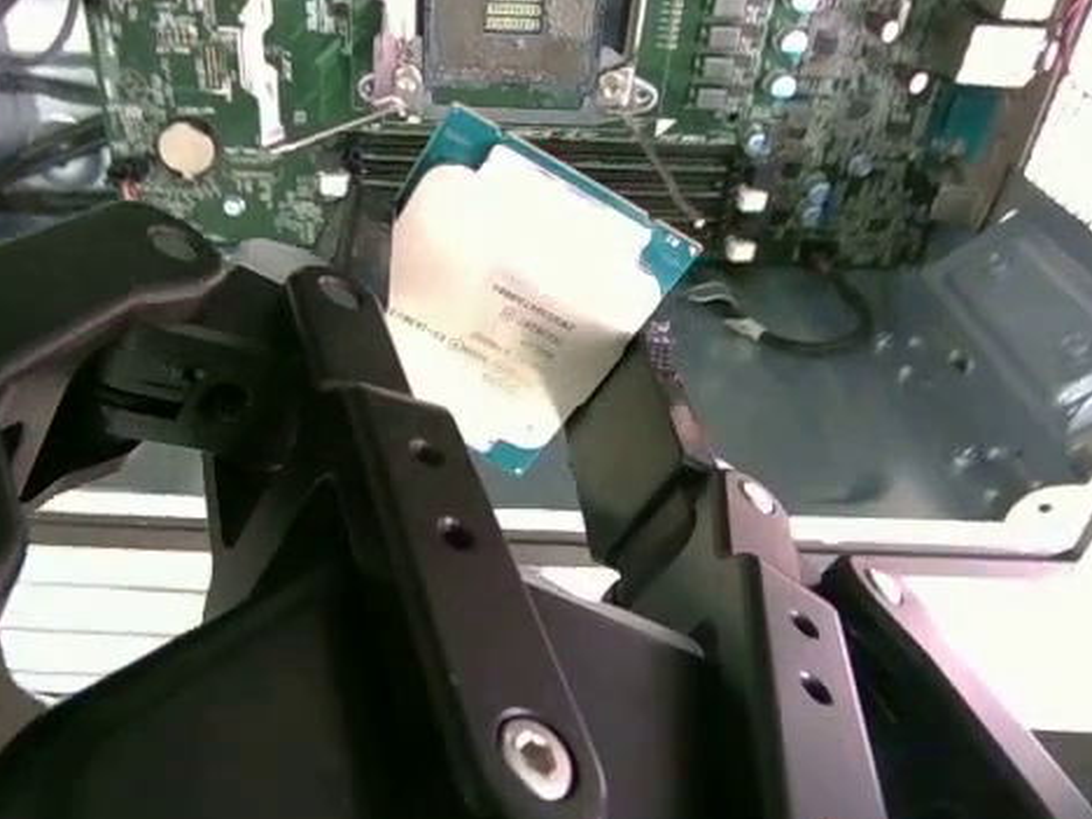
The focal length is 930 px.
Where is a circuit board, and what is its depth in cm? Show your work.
Pixel: (703, 1)
Edge pixels: (94, 37), (939, 37)
Apparent span = 939 - 94 = 845 px
True span ≈ 28.2 cm
Depth = focal length × true span / apparent span = 930 × 28.2 / 845 = 31.0 cm
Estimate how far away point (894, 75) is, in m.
0.311
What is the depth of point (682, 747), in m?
0.079
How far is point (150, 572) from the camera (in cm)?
24.6
